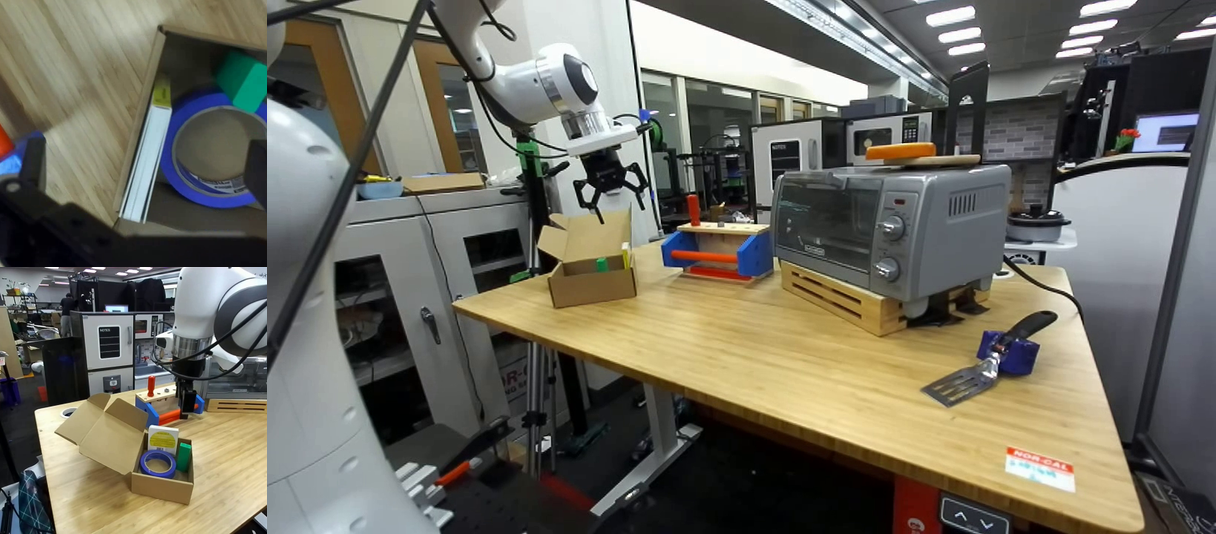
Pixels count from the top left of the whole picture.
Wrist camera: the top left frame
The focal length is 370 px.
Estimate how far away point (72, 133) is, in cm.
35.9
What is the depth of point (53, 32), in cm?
33.6
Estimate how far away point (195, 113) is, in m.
0.300
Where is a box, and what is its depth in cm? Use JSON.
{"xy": [147, 159], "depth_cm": 23.7}
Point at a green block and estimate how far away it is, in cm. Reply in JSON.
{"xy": [248, 82], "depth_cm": 22.3}
